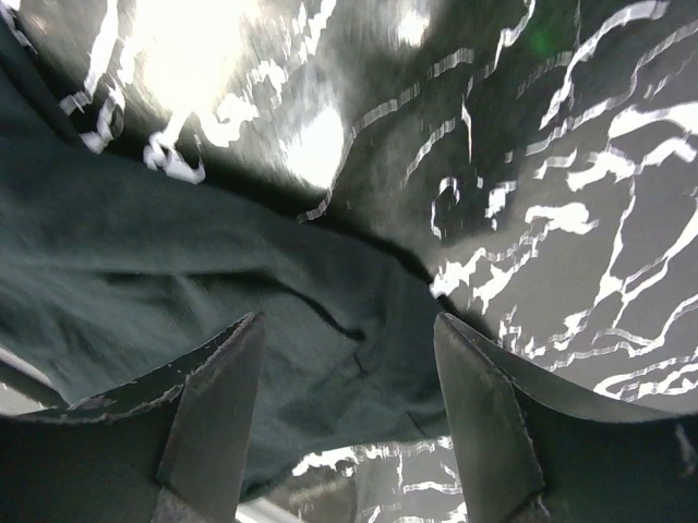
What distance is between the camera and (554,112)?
13.4 cm

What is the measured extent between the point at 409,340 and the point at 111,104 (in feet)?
0.50

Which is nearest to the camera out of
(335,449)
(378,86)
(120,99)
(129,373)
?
(378,86)

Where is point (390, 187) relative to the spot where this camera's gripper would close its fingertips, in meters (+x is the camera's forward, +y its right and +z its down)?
(0.010, 0.016, -0.049)

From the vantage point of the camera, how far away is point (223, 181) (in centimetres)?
17.3

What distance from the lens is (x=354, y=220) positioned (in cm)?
17.0

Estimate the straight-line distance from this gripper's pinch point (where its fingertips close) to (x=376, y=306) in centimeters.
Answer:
2.8

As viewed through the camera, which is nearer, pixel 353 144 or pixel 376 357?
pixel 353 144

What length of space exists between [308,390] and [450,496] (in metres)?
0.14

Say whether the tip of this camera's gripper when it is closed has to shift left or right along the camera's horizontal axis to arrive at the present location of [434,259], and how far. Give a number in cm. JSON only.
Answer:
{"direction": "right", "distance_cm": 3.5}

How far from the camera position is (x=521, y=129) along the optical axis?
139 mm

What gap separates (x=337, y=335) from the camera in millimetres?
177

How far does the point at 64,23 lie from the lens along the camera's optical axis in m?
0.15

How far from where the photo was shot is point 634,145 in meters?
0.14

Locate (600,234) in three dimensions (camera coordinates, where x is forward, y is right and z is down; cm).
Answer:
(15.3, 8.9, -1.1)

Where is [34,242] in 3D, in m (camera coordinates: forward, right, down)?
(0.158, -0.119, -0.009)

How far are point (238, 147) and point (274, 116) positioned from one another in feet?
0.07

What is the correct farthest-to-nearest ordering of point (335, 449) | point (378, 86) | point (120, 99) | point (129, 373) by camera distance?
point (335, 449), point (129, 373), point (120, 99), point (378, 86)

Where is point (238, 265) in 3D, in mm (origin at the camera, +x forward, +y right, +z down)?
(169, -45, 0)

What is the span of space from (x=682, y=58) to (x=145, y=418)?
0.16 meters

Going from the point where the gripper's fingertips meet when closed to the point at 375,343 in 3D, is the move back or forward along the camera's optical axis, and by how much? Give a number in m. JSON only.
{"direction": "forward", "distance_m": 0.032}

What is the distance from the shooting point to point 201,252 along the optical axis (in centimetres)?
16.5

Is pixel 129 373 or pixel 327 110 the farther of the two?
pixel 129 373

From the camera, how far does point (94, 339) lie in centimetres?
20.9

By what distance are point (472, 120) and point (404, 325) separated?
0.09 meters

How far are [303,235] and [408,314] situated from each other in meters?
0.05

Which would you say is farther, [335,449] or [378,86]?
[335,449]
